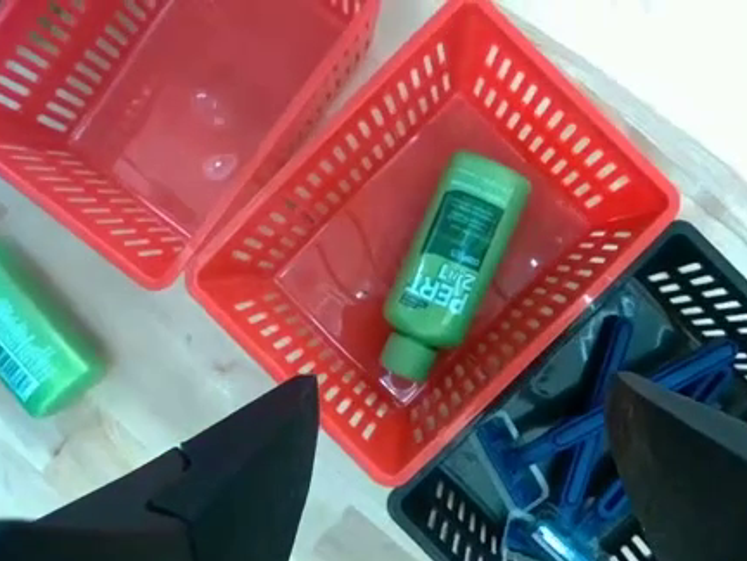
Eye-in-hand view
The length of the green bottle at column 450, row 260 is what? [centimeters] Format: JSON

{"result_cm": 10.0}

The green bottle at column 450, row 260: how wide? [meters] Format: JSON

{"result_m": 0.036}

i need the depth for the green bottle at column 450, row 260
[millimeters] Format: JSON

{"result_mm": 233}

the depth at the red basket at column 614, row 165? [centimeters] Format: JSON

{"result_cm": 21.3}

